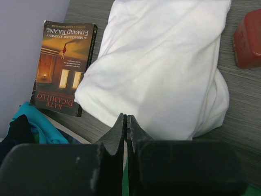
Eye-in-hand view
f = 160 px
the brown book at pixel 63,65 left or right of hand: left
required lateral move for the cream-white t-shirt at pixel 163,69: right
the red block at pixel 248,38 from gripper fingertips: 17.0 centimetres
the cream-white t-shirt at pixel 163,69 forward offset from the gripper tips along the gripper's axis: 11.5 centimetres
